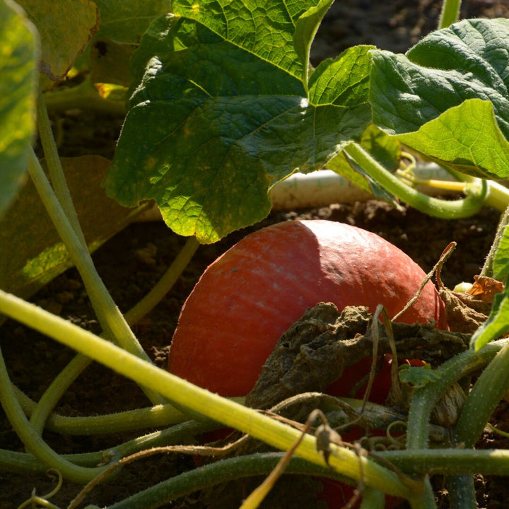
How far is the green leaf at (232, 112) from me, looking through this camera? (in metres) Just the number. 0.960
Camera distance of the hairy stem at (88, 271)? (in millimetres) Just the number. 873
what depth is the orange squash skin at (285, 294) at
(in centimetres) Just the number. 87.4
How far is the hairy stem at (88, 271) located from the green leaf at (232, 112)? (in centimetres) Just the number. 18.0
